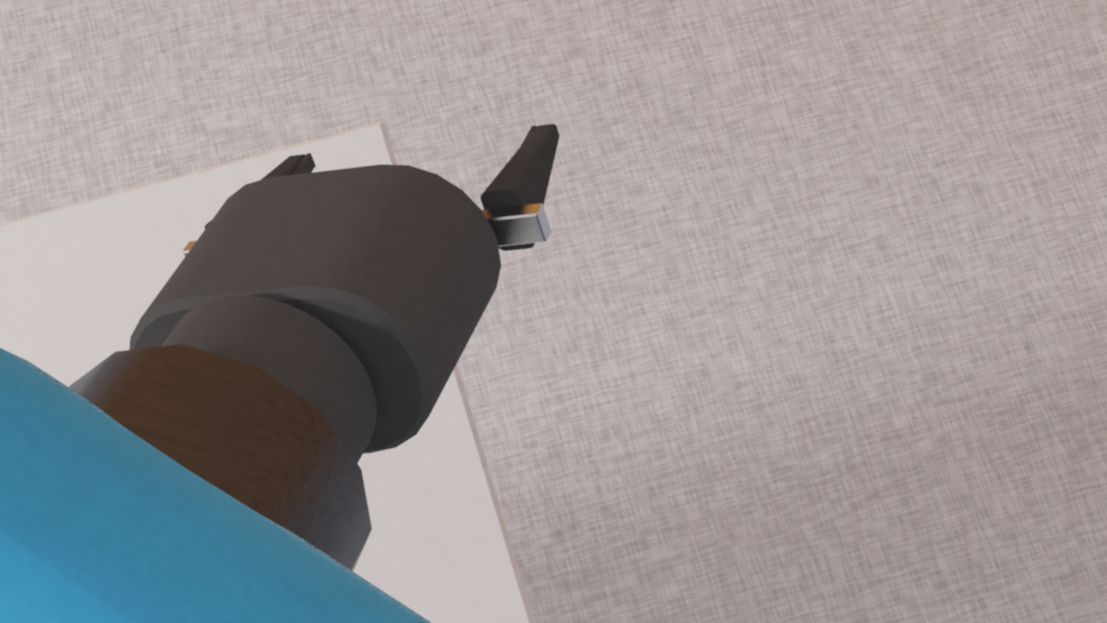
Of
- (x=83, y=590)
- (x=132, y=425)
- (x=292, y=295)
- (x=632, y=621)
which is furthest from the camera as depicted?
(x=632, y=621)

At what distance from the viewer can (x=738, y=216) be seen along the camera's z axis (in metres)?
1.597

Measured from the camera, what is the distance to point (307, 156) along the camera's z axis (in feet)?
2.217

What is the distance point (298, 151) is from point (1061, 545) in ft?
2.715

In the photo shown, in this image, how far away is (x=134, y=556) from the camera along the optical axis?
1.488 ft

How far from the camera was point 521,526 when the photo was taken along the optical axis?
1.514 m

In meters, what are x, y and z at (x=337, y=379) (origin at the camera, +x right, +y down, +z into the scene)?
(-0.052, 0.016, 0.550)

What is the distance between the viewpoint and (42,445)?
0.467 metres

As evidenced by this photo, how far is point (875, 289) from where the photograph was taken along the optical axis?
1.575 metres

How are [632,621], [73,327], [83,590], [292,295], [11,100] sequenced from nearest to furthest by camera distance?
[83,590], [292,295], [73,327], [632,621], [11,100]

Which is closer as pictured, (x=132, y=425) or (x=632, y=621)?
(x=132, y=425)

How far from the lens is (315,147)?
825 millimetres

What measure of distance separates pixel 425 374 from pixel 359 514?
0.154 ft

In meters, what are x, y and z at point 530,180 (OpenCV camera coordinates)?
(-0.006, -0.035, 0.617)

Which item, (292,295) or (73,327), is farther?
(73,327)

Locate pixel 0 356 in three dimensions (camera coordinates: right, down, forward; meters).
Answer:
(-0.118, 0.010, 0.492)

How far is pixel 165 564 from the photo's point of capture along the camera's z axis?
0.454 meters

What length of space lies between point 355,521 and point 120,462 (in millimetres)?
71

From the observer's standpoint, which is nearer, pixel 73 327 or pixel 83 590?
pixel 83 590

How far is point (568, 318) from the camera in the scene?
1.570 meters

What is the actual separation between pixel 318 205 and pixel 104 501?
0.149 metres

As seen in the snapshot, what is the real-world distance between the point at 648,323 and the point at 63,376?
809 millimetres

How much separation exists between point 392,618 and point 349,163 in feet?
1.234
